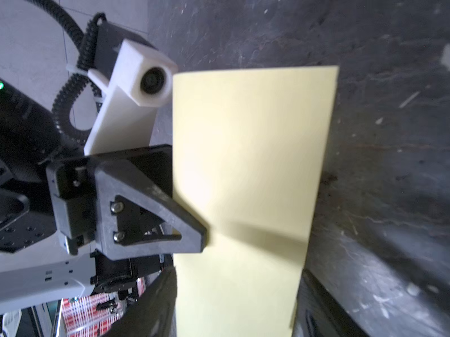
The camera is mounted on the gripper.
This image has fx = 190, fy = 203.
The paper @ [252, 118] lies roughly 73 mm from the fingertips.
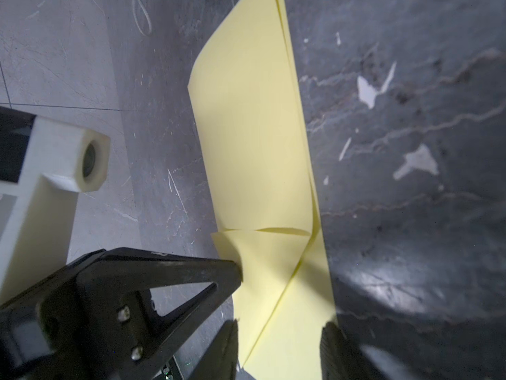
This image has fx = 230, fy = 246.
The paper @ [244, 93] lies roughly 105 mm from the fingertips.
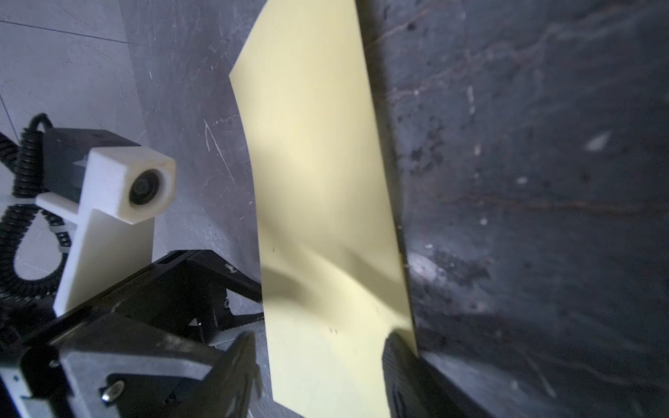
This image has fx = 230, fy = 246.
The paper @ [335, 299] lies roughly 23 mm from the fingertips.
